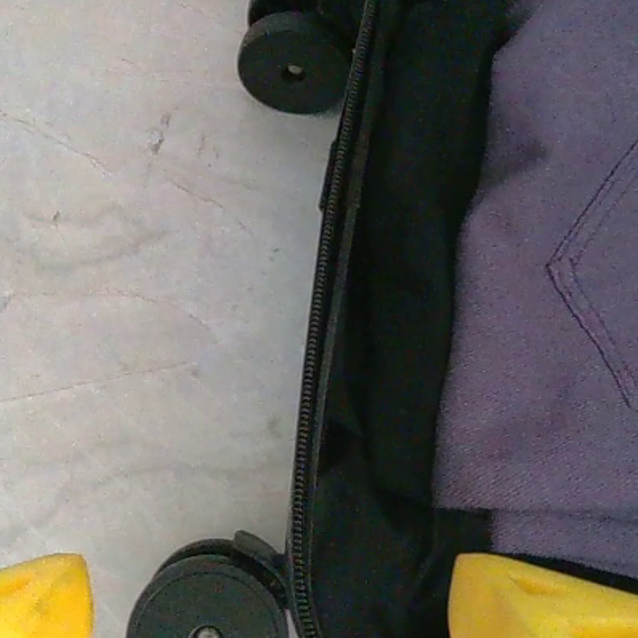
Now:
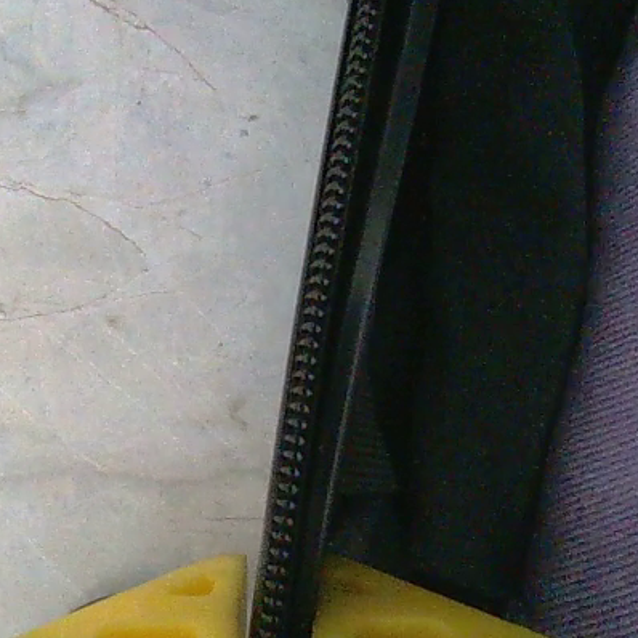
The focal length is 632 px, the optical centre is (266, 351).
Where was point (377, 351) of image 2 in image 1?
[352, 365]
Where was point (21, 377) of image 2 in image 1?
[139, 409]
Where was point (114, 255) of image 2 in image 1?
[195, 334]
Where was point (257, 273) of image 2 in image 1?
[282, 342]
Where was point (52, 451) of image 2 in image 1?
[159, 454]
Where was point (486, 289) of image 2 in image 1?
[405, 332]
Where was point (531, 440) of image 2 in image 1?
[432, 405]
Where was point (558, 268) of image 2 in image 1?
[439, 320]
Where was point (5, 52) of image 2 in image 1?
[126, 216]
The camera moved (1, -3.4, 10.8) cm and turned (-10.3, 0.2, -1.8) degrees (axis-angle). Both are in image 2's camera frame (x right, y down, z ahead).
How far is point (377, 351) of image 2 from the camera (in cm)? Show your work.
Match in image 1: (352, 365)
Lens distortion: small
Without the rotation = (352, 365) rotated by (10.3, -0.2, 1.8) degrees = (352, 253)
Disparity in y = 253 − 351 = -98 px
Pixels from centre = 253 − 351 = -98 px
Depth = (focal length × move down − pixels from centre × move ahead) / disparity = (632 × (-3.4) − (-98) × 10.8) / (-98) = (-2148.8 − (-1058.4)) / (-98) = -1090.4 / (-98) = 11.1 cm
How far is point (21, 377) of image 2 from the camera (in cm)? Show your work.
Match in image 1: (139, 409)
Lens distortion: small
Without the rotation = (139, 409) rotated by (10.3, -0.2, 1.8) degrees = (137, 291)
Disparity in x = 137 − 21 = 116 px
Pixels from centre = 137 − 266 = -129 px
Depth = (focal length × move right − pixels from centre × move ahead) / disparity = (632 × 1 − (-129) × 10.8) / 116 = (632 − (-1393.2)) / 116 = 2025.2 / 116 = 17.5 cm
